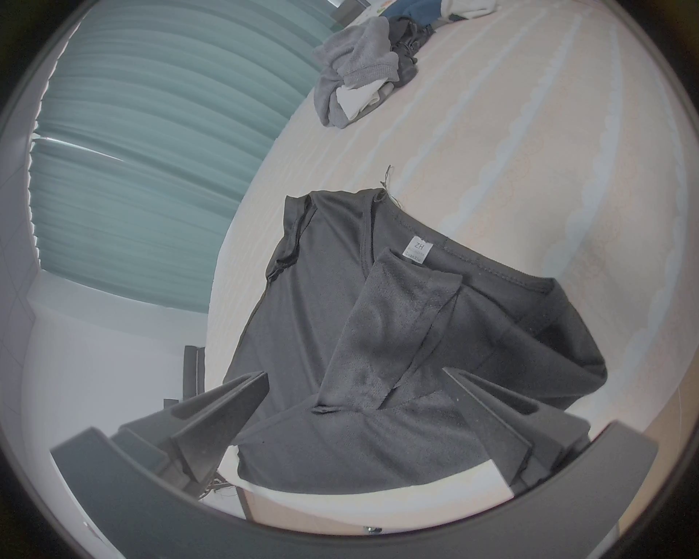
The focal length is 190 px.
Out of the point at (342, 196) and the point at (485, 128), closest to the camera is the point at (485, 128).
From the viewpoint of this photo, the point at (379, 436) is 116 millimeters away.
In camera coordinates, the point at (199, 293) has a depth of 1846 millimeters.
